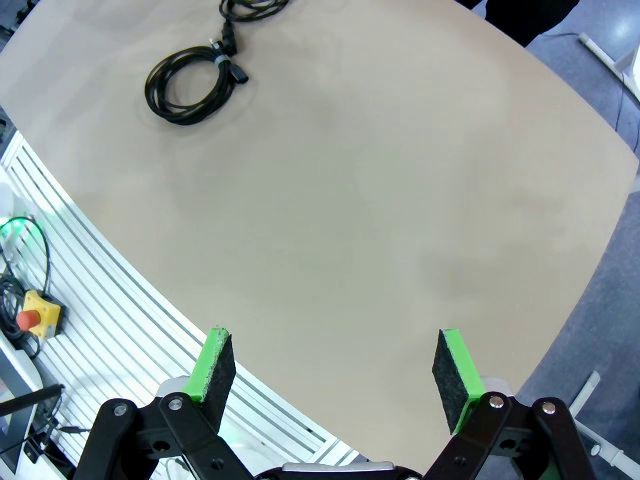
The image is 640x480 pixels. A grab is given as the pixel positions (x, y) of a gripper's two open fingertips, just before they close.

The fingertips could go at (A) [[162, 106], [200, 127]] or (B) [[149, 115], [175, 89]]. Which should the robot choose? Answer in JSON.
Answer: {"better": "B", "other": "finger_hits_object"}

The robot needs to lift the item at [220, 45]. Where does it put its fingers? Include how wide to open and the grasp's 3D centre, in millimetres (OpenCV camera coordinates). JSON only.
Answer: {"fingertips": [[209, 78], [243, 56]], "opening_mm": 57, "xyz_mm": [-131, -248, 448]}

